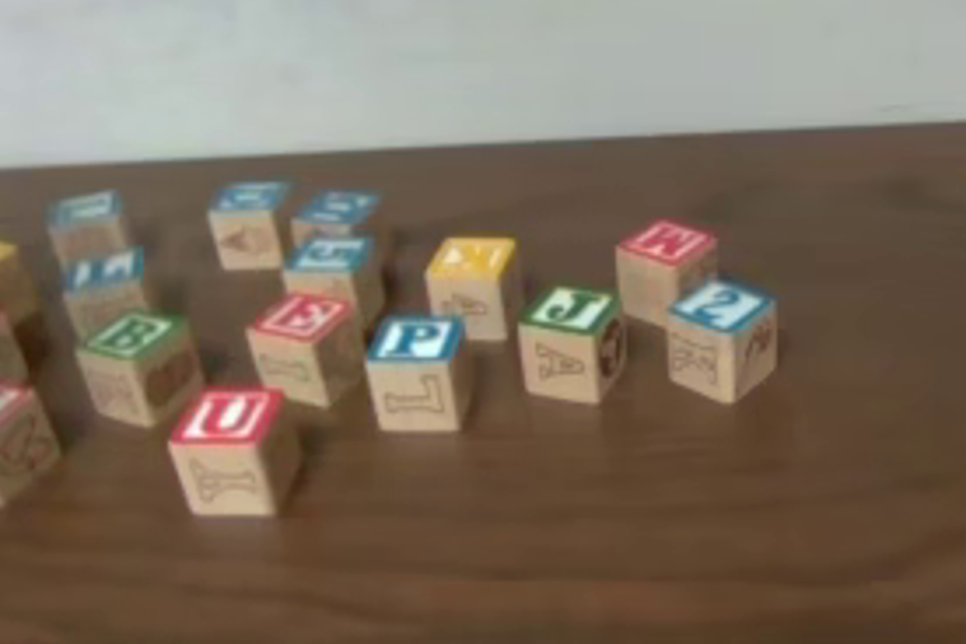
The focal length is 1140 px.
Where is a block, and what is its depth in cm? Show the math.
Position in the image: (232, 449)
Edge pixels: (169, 453), (299, 453)
Apparent size = 299 − 169 = 130 px
Physical size ≈ 4.0 cm
Depth = focal length × physical size / apparent size = 1140 × 4.0 / 130 = 35.1 cm
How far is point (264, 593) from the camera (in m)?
0.343
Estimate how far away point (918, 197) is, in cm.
54.0
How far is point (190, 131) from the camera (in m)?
0.632
